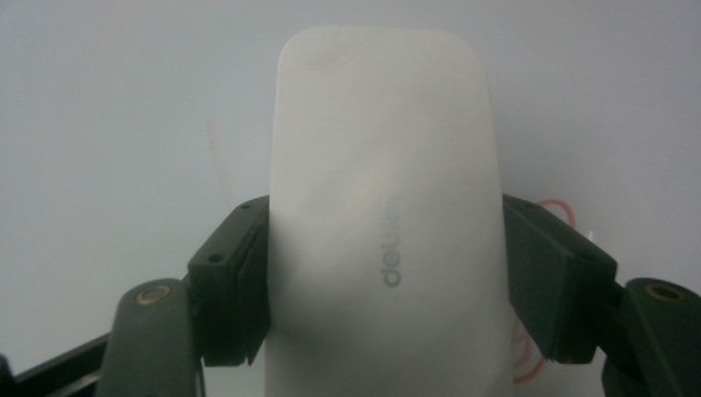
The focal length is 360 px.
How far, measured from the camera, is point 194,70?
18.7 cm

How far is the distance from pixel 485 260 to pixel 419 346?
0.088 ft

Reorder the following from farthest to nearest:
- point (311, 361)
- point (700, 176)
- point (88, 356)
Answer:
1. point (700, 176)
2. point (311, 361)
3. point (88, 356)

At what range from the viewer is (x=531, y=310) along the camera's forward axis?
80 millimetres

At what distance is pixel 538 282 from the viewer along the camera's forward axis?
78 mm

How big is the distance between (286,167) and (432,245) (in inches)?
1.64

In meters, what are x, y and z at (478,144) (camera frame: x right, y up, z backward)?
(0.034, 0.015, -0.096)

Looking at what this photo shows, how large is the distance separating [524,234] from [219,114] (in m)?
0.15

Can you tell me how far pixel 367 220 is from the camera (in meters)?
0.09

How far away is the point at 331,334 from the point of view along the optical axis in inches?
3.38

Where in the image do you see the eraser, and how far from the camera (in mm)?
(384, 240), 89 mm

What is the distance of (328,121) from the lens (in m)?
0.10

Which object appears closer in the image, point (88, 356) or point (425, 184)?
point (88, 356)

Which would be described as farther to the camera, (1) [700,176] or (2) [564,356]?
(1) [700,176]

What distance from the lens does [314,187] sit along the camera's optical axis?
0.299 ft

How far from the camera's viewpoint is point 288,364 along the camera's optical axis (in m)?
0.09

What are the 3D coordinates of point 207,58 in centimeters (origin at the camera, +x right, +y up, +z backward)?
(-7.6, 7.4, -18.9)

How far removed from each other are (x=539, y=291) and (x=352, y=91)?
0.07m
